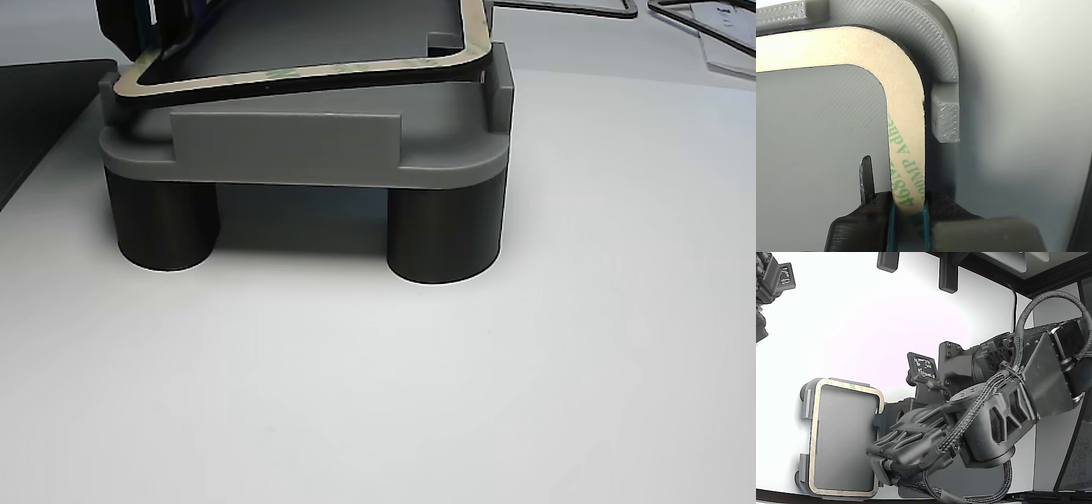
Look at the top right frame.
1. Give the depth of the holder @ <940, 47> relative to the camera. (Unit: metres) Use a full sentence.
The distance from the camera to the holder @ <940, 47> is 0.117 metres.
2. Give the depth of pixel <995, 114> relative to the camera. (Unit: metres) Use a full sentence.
The distance from the camera to pixel <995, 114> is 0.178 metres.
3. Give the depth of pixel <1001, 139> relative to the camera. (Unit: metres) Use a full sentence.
The distance from the camera to pixel <1001, 139> is 0.184 metres.
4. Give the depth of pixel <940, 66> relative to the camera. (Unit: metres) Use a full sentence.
The distance from the camera to pixel <940, 66> is 0.120 metres.
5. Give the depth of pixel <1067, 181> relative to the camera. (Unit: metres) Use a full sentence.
The distance from the camera to pixel <1067, 181> is 0.192 metres.
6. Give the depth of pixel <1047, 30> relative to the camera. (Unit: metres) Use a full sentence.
The distance from the camera to pixel <1047, 30> is 0.158 metres.
